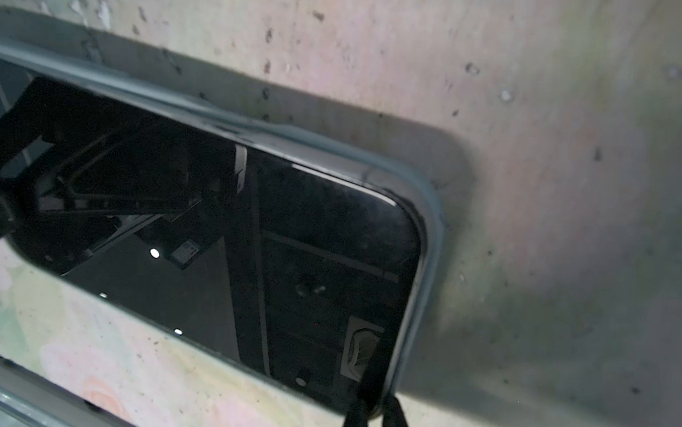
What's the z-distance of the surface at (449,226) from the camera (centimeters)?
8.0 centimeters.

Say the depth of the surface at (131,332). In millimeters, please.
144 millimeters.

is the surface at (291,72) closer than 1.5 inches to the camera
No.

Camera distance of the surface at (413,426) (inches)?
4.1 inches.

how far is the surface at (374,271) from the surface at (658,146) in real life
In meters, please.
0.062 meters.

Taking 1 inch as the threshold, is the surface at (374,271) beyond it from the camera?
Yes.

